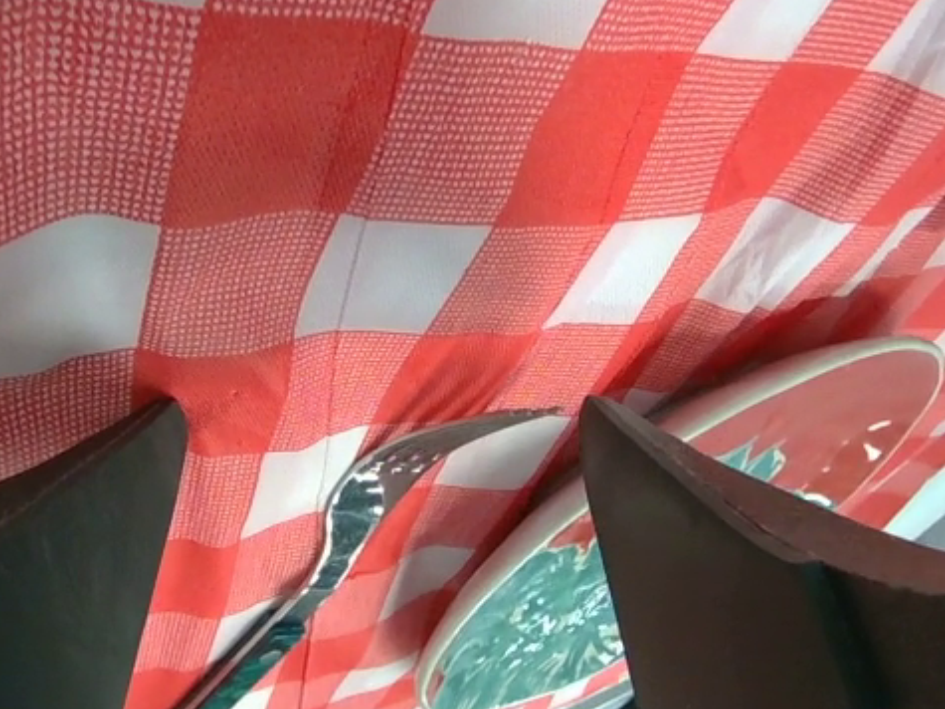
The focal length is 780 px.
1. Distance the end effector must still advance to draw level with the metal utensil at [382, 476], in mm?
12 millimetres
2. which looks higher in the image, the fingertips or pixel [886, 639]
the fingertips
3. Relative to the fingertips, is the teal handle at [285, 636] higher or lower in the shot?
lower
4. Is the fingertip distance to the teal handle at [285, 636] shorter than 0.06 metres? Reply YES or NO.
NO
